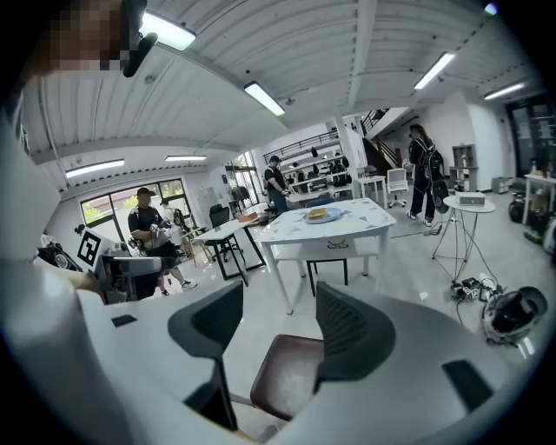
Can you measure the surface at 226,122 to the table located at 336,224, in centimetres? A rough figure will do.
335

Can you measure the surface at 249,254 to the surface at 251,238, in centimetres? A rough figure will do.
76

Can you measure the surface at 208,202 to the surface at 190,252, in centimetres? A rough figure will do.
248

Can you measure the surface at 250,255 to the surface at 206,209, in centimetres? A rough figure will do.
350

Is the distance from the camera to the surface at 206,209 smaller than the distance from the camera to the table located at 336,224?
No.

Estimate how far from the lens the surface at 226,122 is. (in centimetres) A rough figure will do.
254

